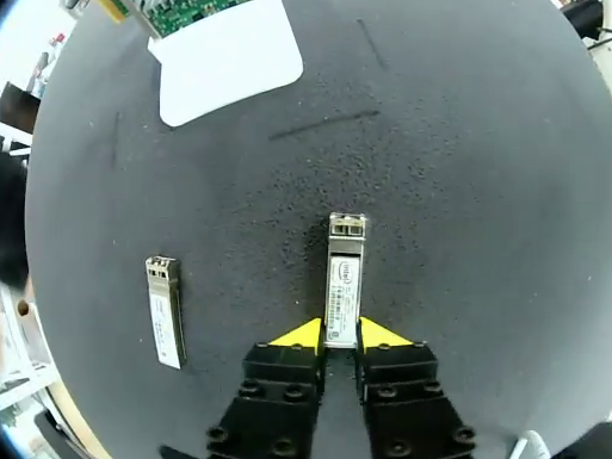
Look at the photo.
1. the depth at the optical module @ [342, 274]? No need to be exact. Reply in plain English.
Judging by eye, the optical module @ [342, 274] is 100 mm from the camera.
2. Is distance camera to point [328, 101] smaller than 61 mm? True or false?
False
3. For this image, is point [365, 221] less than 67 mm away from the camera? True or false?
False
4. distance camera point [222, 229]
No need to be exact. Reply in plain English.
The camera sees point [222, 229] at a depth of 112 mm.
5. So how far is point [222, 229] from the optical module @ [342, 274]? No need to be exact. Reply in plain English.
distance from point [222, 229] to the optical module @ [342, 274] is roughly 58 mm
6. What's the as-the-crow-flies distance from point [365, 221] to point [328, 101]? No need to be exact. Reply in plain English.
The actual distance between point [365, 221] and point [328, 101] is close to 60 mm.
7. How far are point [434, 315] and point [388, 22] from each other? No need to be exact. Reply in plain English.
The segment joining point [434, 315] and point [388, 22] has a length of 171 mm.
